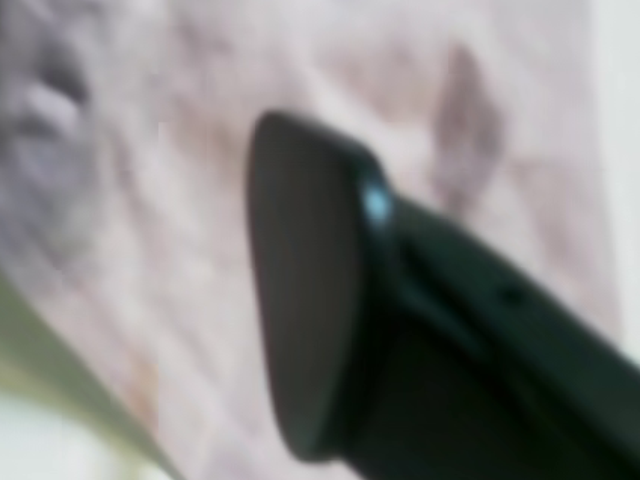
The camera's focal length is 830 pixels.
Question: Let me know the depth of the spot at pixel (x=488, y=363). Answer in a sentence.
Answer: In this image, the depth of the spot at pixel (x=488, y=363) is roughly 8 centimeters.

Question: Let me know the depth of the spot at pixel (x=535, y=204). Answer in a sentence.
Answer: In this image, the depth of the spot at pixel (x=535, y=204) is roughly 20 centimeters.

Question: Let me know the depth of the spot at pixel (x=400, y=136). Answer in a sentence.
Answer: In this image, the depth of the spot at pixel (x=400, y=136) is roughly 19 centimeters.

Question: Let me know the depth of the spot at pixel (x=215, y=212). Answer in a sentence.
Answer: In this image, the depth of the spot at pixel (x=215, y=212) is roughly 16 centimeters.

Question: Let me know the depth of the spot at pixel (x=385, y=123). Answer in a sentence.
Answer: In this image, the depth of the spot at pixel (x=385, y=123) is roughly 18 centimeters.

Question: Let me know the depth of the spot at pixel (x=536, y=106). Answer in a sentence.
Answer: In this image, the depth of the spot at pixel (x=536, y=106) is roughly 20 centimeters.

